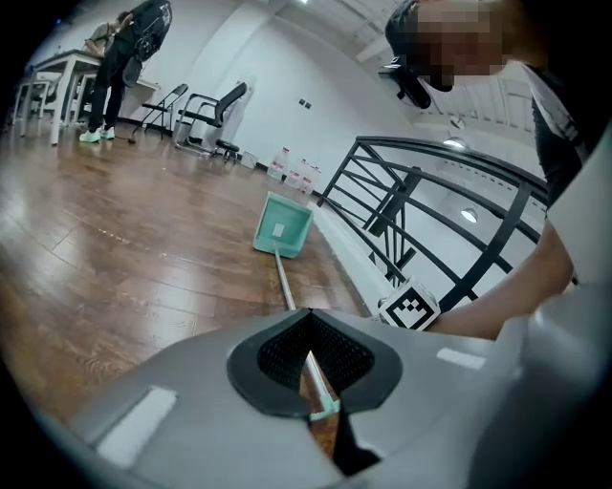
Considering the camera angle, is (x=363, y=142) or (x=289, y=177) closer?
(x=363, y=142)

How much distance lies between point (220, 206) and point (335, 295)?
743 mm

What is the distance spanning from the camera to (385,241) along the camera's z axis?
7.382 feet

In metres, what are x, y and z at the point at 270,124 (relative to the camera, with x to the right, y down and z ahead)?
(-0.637, -1.829, 1.835)

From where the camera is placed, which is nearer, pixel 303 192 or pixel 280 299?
pixel 280 299

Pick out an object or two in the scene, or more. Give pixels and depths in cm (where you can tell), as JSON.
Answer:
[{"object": "bare forearm", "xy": [496, 306]}, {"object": "marker cube", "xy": [409, 308]}, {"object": "thin handle", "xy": [283, 283]}, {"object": "wooden floor", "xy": [115, 257]}, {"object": "person", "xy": [128, 49]}, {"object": "green dustpan", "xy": [283, 224], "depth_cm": 66.9}]

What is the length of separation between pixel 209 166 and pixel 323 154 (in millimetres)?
1870

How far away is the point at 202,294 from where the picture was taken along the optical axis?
328mm

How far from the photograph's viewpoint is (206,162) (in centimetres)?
113.4

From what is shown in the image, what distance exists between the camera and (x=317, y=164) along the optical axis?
2.387 m

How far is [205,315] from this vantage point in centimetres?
29.3

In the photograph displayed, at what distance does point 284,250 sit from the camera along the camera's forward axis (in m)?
0.646

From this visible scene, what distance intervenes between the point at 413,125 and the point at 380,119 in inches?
36.20

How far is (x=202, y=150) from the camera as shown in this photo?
1.453 meters

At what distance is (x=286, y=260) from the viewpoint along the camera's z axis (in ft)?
2.144

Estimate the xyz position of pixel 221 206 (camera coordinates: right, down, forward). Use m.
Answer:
(-0.490, -0.194, 0.704)

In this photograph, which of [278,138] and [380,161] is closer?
[380,161]

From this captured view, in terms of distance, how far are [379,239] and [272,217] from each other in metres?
1.963
